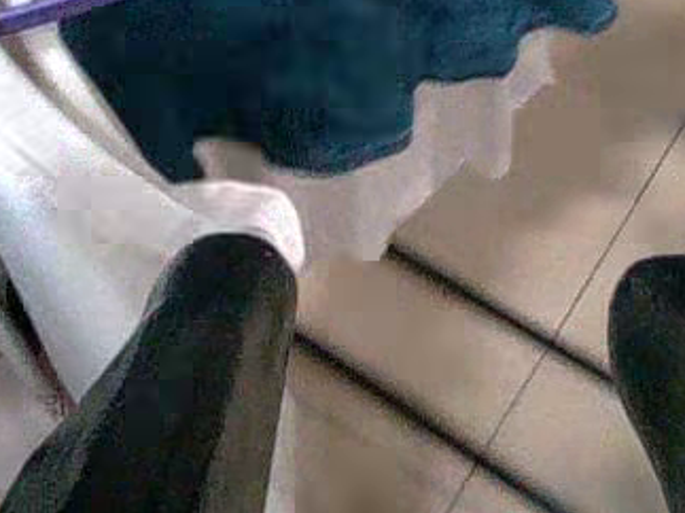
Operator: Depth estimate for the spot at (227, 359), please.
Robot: Approx. 76 mm.
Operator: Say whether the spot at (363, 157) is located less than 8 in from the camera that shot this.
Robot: No.
